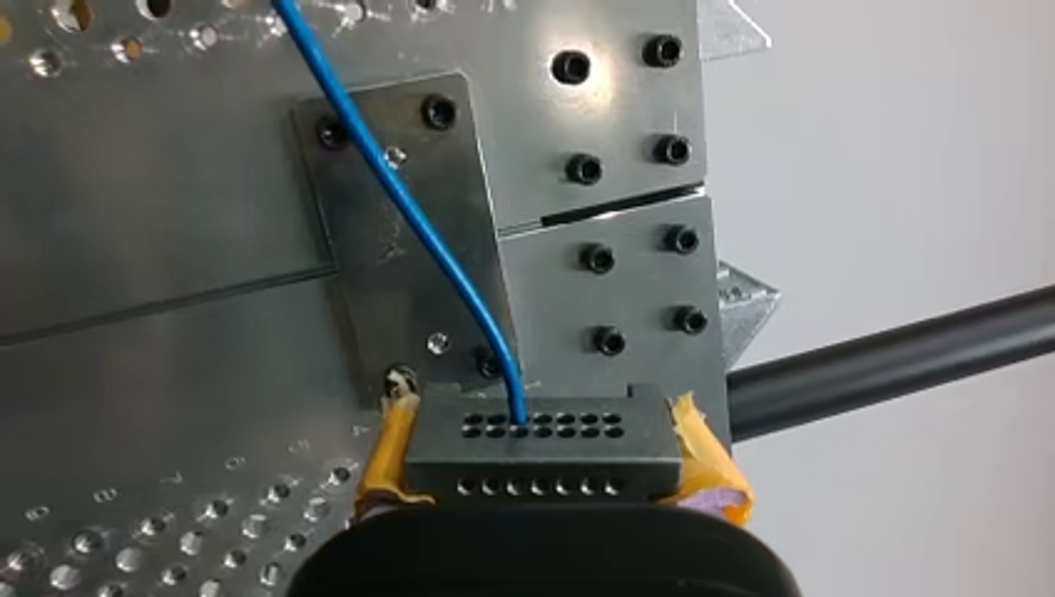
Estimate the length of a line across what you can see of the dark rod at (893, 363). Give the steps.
Actual size: about 2.7 cm
Opposite edges: (885, 333), (901, 393)
Size in the image = sqrt((901 - 885)^2 + (393 - 333)^2) = 62 px
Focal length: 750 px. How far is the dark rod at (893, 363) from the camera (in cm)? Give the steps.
Distance from the camera = focal length * actual size / size in the image = 750 * 2.7 / 62 = 32.7 cm
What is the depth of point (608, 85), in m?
0.23
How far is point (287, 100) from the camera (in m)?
0.21
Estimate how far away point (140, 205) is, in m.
0.21
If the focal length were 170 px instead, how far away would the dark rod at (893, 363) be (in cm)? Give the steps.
Distance from the camera = focal length * actual size / size in the image = 170 * 2.7 / 62 = 7.4 cm
